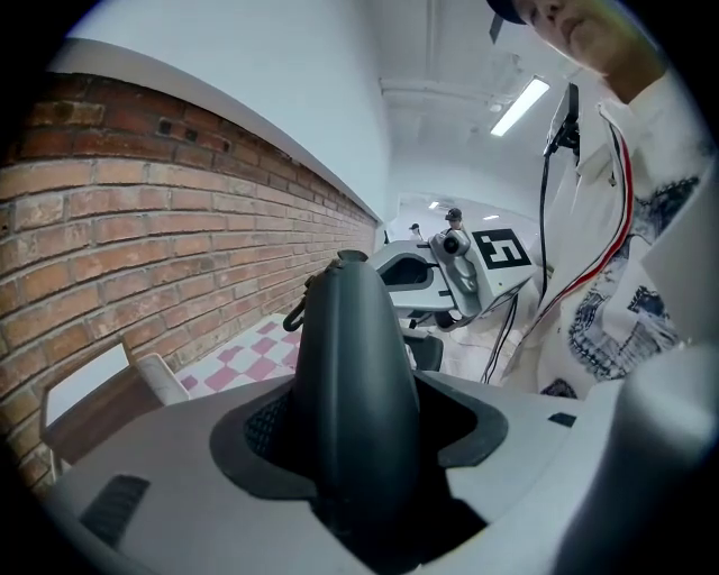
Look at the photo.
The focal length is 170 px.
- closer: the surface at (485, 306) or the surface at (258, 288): the surface at (485, 306)
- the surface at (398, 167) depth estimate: 2638 millimeters
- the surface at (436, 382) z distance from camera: 86 millimeters
